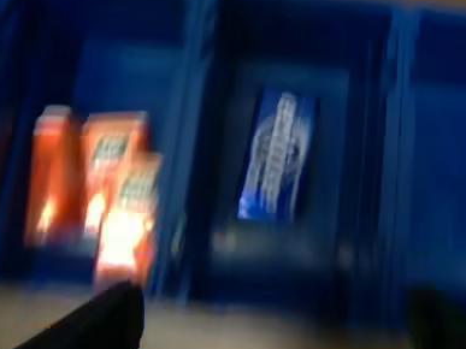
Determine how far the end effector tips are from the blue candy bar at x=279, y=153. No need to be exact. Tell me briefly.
Close to 0.14 m.
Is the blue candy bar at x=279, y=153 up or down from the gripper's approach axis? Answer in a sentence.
It's down in the gripper's frame.
